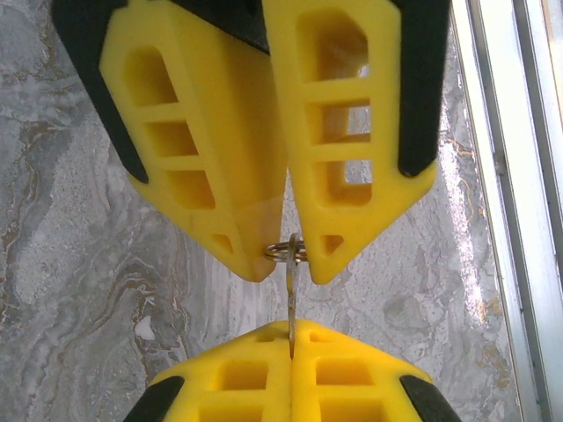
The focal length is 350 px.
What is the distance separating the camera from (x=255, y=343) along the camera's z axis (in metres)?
0.08

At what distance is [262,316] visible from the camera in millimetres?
285

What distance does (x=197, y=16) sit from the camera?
0.211 ft

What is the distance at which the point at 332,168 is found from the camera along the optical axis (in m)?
0.07

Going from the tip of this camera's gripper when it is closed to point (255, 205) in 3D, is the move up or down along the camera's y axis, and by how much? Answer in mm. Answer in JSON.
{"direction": "up", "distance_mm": 37}

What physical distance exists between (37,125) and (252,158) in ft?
1.01

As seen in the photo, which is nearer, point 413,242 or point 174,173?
point 174,173

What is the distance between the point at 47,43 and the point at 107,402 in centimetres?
32.3

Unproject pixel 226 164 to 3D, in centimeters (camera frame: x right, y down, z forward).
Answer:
(-1.2, -1.0, 7.3)

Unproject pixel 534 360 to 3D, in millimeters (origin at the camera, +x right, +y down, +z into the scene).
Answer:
(188, 112, 258)

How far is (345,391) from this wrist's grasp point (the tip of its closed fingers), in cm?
3.5

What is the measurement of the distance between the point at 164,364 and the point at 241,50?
29.6cm

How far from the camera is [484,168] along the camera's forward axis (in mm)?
253

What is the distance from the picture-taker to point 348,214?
0.222 feet

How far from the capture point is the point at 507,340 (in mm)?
260

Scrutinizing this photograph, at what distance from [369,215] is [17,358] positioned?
1.300ft

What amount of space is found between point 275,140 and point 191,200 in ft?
0.10

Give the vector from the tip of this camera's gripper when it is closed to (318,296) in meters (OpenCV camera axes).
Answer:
(0.025, 0.033, 0.184)

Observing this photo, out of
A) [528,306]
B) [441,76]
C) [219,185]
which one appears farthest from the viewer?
[528,306]

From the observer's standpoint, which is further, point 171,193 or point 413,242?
point 413,242

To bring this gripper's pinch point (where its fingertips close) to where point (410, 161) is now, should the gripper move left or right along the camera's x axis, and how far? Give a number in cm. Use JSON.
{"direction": "right", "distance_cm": 2.0}

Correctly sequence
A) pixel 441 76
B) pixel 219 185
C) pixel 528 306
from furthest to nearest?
pixel 528 306 > pixel 219 185 > pixel 441 76

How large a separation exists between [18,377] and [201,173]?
37.2 centimetres

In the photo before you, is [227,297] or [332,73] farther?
[227,297]

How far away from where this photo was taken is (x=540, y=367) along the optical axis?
0.26 meters

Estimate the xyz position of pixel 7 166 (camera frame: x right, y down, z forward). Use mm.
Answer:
(-252, -41, 309)

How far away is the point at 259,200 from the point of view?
87 millimetres
